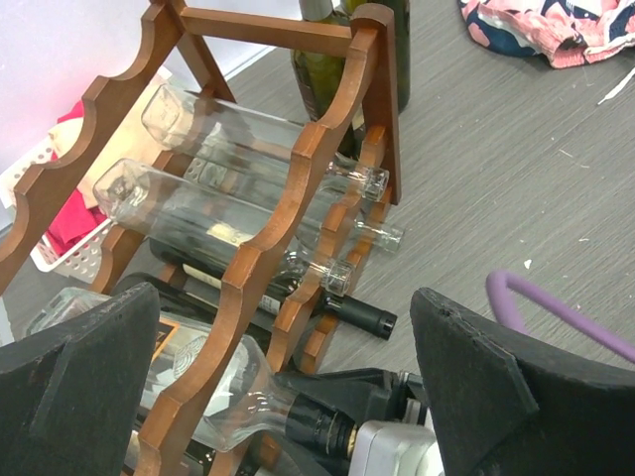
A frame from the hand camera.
### Cutting the photo along a vertical line between the label at (207, 280) and the wine bottle at (317, 68), which half, left or right, would the label at (207, 280) end up in?
left

### To shift a digital zoom from framing the label at (207, 280) to framing the wine bottle at (317, 68), which horizontal direction must the view pan in the image, left or right?
right

